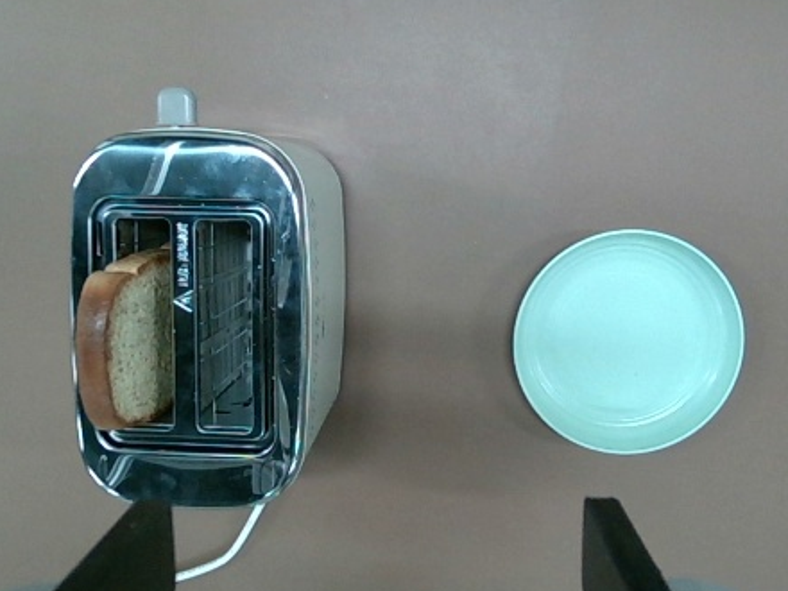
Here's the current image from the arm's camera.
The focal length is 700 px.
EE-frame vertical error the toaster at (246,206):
65 mm up
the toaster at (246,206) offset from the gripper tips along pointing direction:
274 mm
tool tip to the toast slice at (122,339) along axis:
249 mm
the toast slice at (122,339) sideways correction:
171 mm to the left
